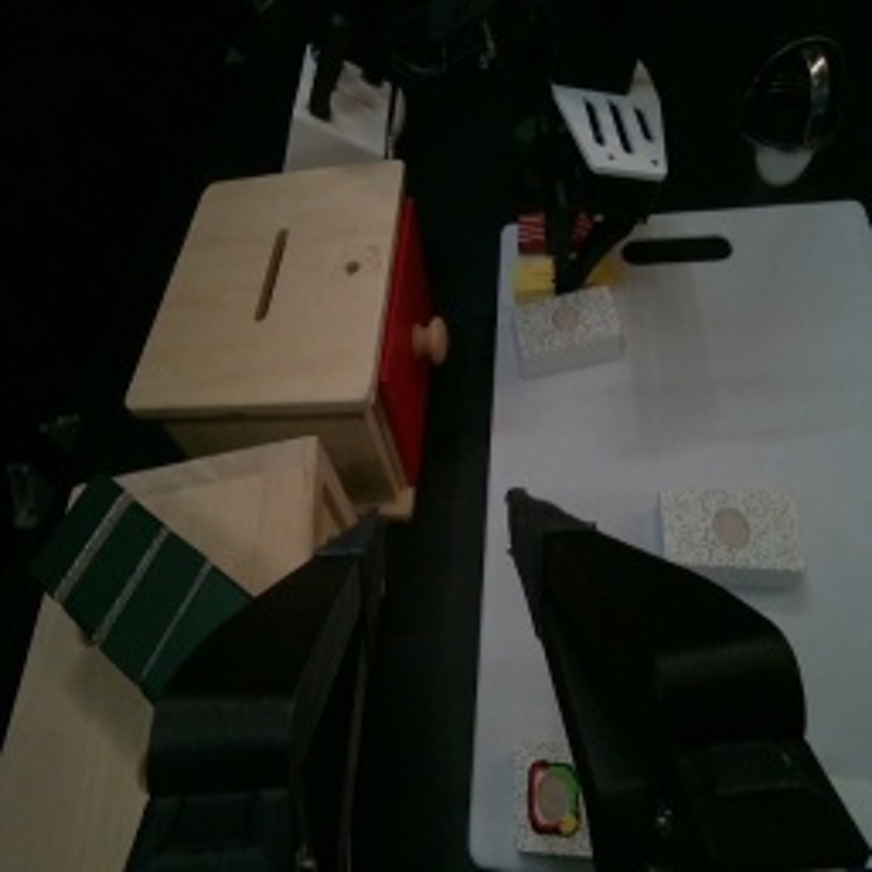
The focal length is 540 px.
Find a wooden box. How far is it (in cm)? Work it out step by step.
Location: (294, 304)
Edges: (175, 270), (441, 355)
Size in pixels = sqrt((441 - 175)**2 + (355 - 270)**2) = 279 px
True size ~ 17.1 cm
Depth = focal length * true size / size in pixels = 540 * 17.1 / 279 = 33.1 cm
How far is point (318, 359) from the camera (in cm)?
28.2
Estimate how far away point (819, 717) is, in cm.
26.5
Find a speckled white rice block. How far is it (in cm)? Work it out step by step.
Location: (730, 536)
Edges: (665, 539), (798, 539)
Size in pixels = 798 - 665 = 133 px
True size ~ 6.7 cm
Depth = focal length * true size / size in pixels = 540 * 6.7 / 133 = 27.2 cm
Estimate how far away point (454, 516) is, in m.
0.35
